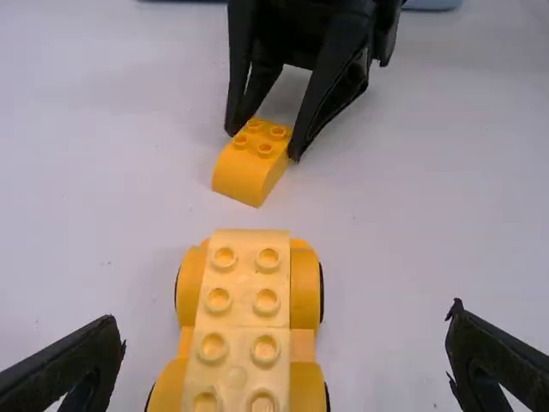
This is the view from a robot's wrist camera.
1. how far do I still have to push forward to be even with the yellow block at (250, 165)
Approximately 4.3 inches.
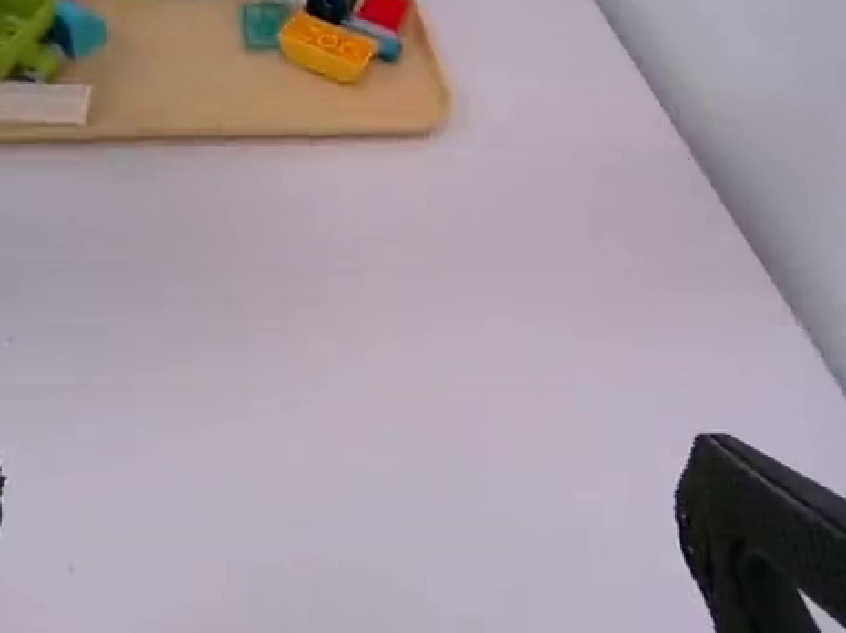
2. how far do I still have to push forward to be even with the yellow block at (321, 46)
Approximately 17.3 inches.
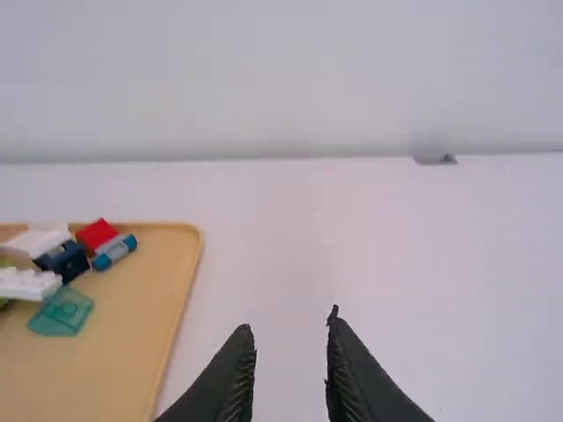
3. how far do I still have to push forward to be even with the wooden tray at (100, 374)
Approximately 4.4 inches.
